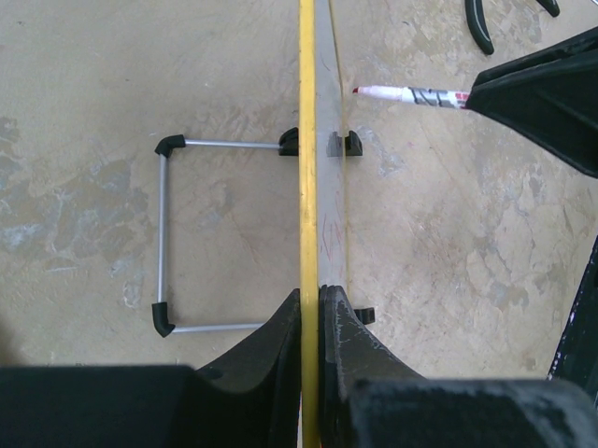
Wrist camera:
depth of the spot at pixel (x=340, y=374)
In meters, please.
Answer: 0.07
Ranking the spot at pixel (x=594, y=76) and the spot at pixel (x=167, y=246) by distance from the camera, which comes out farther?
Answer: spot at pixel (x=167, y=246)
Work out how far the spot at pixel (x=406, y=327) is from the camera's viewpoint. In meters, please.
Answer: 0.35
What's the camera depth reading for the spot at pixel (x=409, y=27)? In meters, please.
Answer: 0.41
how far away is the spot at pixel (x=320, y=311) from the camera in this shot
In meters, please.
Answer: 0.12
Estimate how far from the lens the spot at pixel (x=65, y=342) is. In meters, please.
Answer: 0.31
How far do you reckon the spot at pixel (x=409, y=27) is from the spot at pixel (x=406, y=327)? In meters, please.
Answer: 0.30
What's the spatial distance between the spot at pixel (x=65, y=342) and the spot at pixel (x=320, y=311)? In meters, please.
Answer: 0.26
